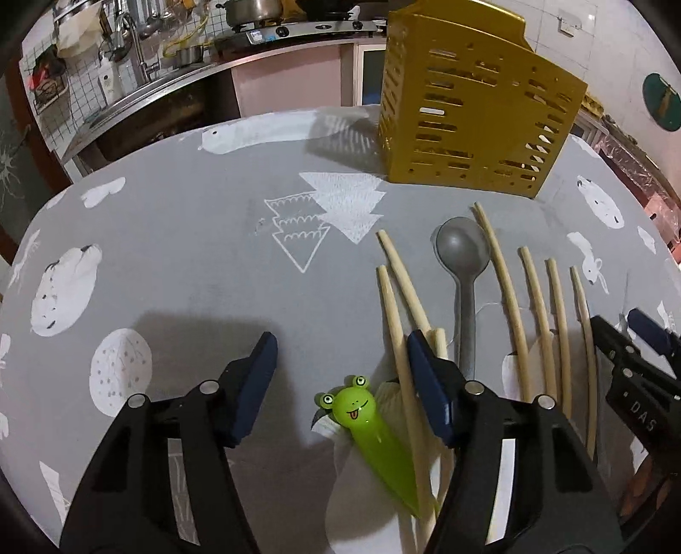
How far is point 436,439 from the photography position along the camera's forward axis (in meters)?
0.094

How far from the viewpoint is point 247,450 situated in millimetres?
94

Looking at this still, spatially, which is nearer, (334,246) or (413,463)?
(413,463)

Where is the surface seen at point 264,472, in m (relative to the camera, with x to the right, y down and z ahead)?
(-0.034, 0.089, 0.088)

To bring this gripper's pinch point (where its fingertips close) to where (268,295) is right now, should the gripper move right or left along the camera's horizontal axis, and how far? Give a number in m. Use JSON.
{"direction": "left", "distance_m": 0.038}

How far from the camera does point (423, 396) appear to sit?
86mm

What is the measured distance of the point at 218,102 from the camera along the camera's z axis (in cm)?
76.1

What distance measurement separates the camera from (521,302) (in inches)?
5.25

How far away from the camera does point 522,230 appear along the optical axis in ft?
0.547

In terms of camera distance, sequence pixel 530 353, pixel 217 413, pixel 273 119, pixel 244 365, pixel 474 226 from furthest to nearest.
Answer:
pixel 273 119
pixel 474 226
pixel 530 353
pixel 244 365
pixel 217 413

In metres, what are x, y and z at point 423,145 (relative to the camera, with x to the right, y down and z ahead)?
(0.058, -0.089, 0.163)

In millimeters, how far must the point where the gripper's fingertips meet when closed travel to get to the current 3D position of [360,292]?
28

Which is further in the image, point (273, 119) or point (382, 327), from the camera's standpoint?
point (273, 119)

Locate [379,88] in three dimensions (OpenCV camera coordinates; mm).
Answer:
(207, -978, 1149)

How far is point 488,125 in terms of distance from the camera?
143mm

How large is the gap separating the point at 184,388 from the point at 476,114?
239 mm

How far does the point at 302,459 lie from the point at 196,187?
204mm

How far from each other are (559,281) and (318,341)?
16.3cm

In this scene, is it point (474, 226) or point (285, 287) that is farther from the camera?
point (474, 226)

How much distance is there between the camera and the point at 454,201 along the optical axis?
181 mm

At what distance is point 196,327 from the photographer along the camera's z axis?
0.410ft

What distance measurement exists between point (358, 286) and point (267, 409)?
7.8 centimetres

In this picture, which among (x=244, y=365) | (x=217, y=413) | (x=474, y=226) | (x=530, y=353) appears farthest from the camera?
(x=474, y=226)

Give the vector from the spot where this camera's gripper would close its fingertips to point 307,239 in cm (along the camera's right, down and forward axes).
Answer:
(-2.0, -5.4, 2.6)

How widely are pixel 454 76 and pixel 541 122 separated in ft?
0.272

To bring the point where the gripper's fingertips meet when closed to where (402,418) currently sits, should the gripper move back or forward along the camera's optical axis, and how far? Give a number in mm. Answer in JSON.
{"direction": "back", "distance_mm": 28}

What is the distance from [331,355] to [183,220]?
14.3 centimetres
